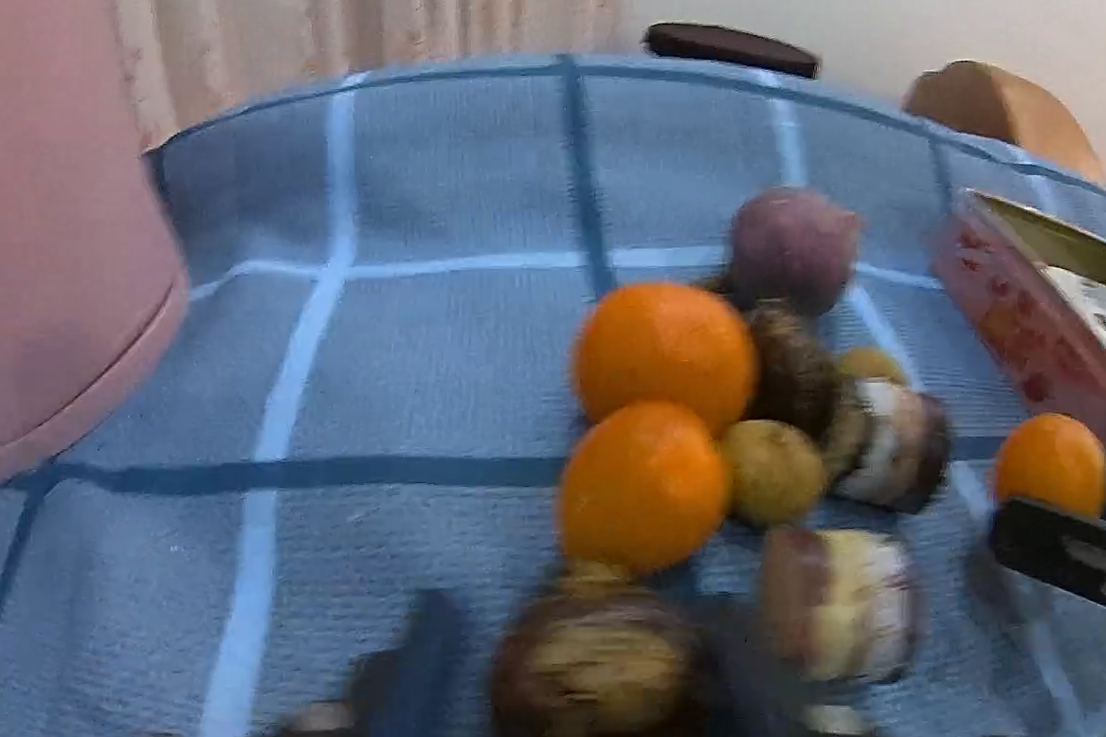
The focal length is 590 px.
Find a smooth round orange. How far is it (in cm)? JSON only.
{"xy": [643, 493], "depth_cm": 11.6}
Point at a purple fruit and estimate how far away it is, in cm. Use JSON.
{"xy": [795, 241], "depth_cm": 17.1}
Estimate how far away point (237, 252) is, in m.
0.218
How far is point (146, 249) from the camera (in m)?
0.168
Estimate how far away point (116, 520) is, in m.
0.131
